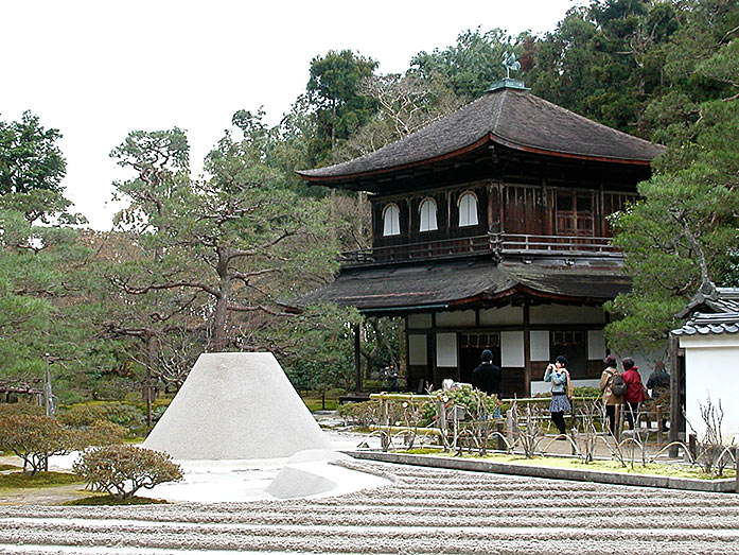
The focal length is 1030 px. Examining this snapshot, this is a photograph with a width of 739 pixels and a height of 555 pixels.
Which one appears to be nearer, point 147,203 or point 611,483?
point 611,483

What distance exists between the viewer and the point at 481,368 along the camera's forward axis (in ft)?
56.6

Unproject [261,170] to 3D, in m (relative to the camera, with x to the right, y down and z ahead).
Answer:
(-2.62, -2.60, 24.86)

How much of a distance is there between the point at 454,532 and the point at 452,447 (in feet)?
20.3

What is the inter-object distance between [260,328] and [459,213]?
7308 mm

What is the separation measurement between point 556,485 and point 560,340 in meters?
15.5

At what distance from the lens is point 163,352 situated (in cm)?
3055

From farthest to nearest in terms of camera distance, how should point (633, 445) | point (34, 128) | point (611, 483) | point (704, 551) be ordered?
point (34, 128)
point (633, 445)
point (611, 483)
point (704, 551)

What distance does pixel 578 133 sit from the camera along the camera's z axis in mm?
29297

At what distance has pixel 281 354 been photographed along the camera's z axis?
1080 inches

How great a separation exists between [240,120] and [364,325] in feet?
96.0

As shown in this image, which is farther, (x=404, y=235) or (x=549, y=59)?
(x=549, y=59)

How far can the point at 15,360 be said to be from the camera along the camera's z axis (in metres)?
16.3

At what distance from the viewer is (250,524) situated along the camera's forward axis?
958cm

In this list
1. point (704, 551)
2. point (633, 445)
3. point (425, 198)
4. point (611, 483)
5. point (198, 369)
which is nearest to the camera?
point (704, 551)

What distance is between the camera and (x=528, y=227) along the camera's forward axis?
27750 millimetres

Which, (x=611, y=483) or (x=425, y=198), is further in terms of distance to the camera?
(x=425, y=198)

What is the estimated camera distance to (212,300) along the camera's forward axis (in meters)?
30.5

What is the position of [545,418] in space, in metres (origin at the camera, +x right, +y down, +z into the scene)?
(3.28, 2.63, 19.12)

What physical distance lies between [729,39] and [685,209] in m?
18.2

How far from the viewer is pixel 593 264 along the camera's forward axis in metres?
27.7

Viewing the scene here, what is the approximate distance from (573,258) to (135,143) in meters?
22.4

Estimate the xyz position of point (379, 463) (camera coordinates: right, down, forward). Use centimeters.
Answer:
(13, 261, 1444)
